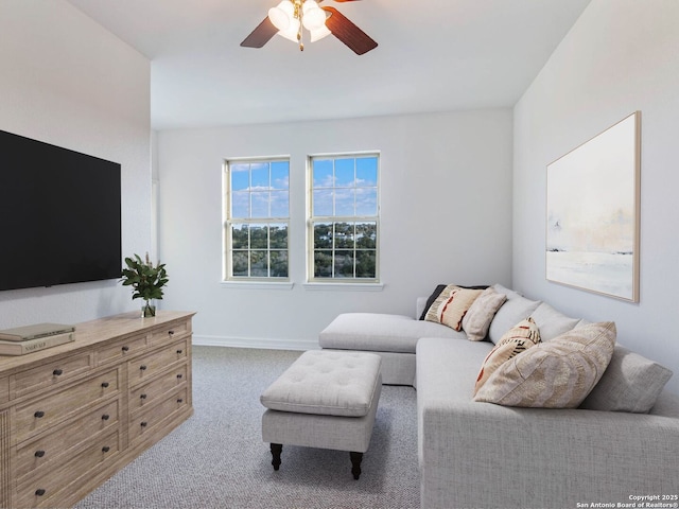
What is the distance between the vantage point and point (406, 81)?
3344 millimetres

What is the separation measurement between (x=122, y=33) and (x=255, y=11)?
1026mm

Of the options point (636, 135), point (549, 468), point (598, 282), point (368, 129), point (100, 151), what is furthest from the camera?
point (368, 129)

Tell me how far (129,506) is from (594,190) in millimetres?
2991

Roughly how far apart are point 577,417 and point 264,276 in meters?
3.85

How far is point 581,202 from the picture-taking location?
235 centimetres

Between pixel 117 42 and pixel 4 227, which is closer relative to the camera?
pixel 4 227

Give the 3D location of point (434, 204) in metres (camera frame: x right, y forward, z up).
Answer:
(1.08, 4.22, 0.57)

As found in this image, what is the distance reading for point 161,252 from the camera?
15.8ft

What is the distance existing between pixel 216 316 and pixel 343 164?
247 centimetres

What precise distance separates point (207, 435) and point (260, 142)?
11.0 feet

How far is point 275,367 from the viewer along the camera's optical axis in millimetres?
3805

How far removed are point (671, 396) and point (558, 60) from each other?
7.90ft

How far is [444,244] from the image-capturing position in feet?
13.8

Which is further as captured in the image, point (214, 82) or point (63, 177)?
point (214, 82)

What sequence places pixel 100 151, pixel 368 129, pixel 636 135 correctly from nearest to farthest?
pixel 636 135 → pixel 100 151 → pixel 368 129

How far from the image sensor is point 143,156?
2939 millimetres

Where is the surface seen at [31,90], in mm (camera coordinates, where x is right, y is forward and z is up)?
(-1724, 2074, 917)

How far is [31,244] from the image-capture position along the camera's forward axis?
2.01 meters

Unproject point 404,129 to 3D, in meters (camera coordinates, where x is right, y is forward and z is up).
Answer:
(0.75, 4.25, 1.43)

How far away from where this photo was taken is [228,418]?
2.67m

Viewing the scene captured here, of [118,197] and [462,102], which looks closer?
[118,197]

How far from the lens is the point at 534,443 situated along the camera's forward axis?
4.31 feet
